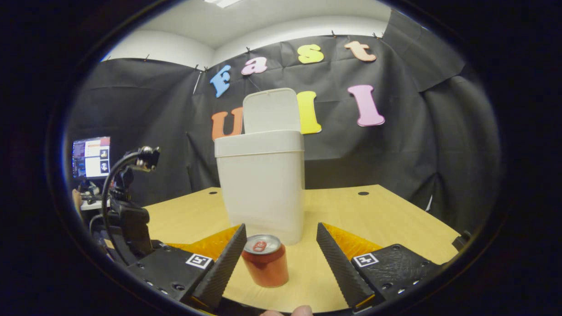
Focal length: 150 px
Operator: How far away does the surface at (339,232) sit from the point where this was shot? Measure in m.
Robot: 0.111 meters
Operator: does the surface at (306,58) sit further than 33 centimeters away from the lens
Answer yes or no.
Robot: yes
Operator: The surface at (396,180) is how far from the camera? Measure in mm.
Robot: 630 millimeters
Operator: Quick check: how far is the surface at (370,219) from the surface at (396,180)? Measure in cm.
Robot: 47.9 centimeters
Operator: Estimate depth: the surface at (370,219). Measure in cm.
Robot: 35.1 centimeters
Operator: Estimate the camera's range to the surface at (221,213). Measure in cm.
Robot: 49.9 centimeters
